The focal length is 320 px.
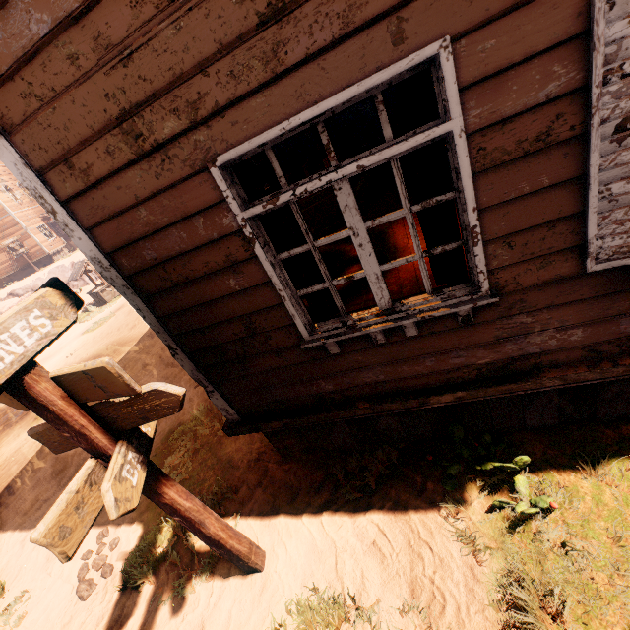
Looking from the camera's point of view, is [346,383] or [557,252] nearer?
[557,252]

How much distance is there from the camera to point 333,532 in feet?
10.1

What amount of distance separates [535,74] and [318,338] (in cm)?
201

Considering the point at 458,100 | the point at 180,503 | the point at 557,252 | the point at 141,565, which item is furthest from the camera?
the point at 141,565

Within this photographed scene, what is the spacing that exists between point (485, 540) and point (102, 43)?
167 inches

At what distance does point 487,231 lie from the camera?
77.1 inches

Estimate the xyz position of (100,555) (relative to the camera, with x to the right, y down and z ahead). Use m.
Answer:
(-2.72, 3.06, 4.00)

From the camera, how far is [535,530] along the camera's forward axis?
2.49 metres

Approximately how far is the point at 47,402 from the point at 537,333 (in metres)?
3.28

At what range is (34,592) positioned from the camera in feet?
13.5

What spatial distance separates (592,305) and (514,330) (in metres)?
0.49

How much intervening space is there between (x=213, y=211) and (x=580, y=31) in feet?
6.84

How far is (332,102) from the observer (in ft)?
5.43

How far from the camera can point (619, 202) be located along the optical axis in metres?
1.72

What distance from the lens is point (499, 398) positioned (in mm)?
2928

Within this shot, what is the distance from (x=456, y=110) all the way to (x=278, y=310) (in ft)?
5.63

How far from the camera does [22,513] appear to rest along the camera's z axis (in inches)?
217

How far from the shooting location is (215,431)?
5070 mm

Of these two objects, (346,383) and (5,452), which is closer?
(346,383)

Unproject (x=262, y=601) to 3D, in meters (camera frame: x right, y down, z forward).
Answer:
(-0.48, 2.63, 2.89)

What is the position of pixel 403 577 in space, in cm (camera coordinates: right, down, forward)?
(73, 218, 262)

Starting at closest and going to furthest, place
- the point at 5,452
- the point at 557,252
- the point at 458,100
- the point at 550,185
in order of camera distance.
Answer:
the point at 458,100
the point at 550,185
the point at 557,252
the point at 5,452
